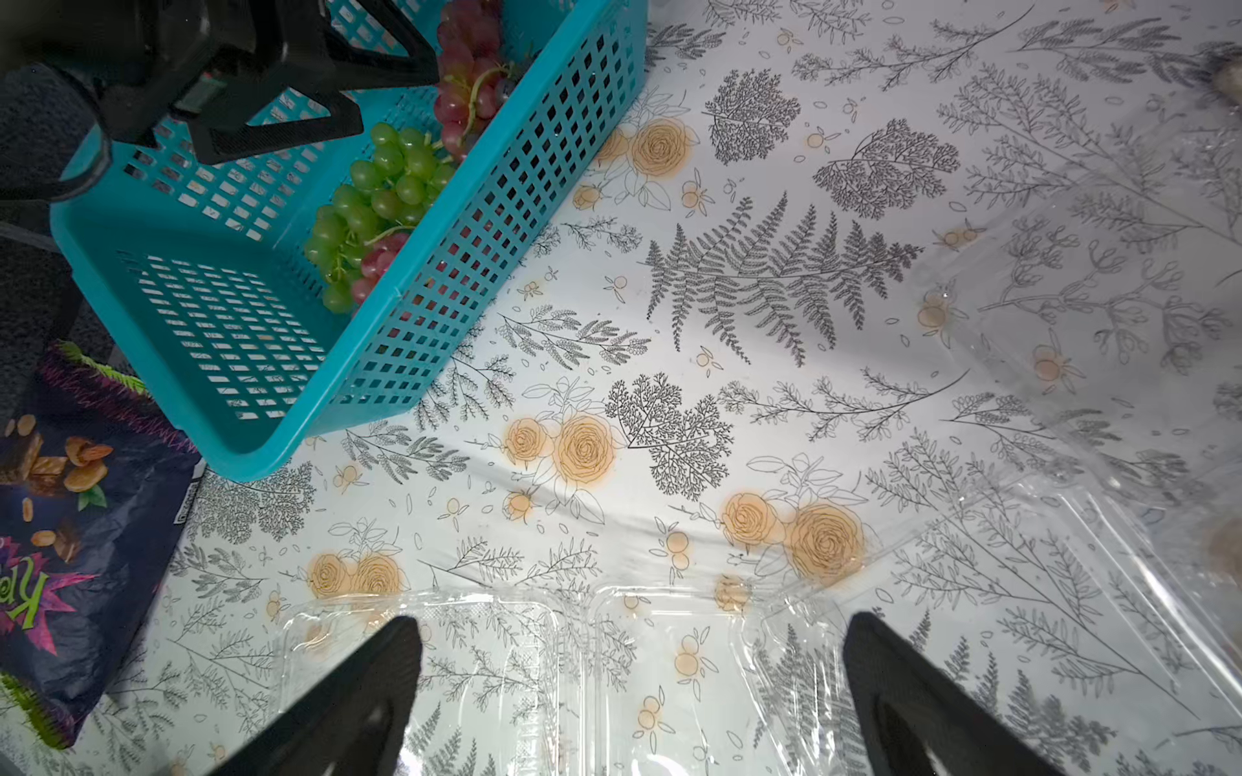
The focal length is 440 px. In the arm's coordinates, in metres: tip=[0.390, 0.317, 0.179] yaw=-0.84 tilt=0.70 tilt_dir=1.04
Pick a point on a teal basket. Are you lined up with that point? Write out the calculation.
Teal basket: at (183, 238)
Where the gripper would land, going straight down: (698, 544)
Error right in the image ≈ -0.361 m
Error up in the image ≈ 0.193 m
Image right, in the arm's axes = (cos(yaw), sin(yaw)) = (cos(-0.84), sin(-0.84)) = (0.667, -0.745)
Image up, in the arm's axes = (-sin(yaw), cos(yaw)) = (0.745, 0.667)
Move = error right * image right + error up * image up = -0.361 * (0.667, -0.745) + 0.193 * (0.745, 0.667) = (-0.097, 0.398) m
Goal = tip + move = (0.390, 0.317) + (-0.097, 0.398) = (0.293, 0.715) m
Length of the move = sqrt((-0.097)^2 + 0.398^2) = 0.410 m
Lined up (within 0.02 m)? 0.410 >= 0.02, so no
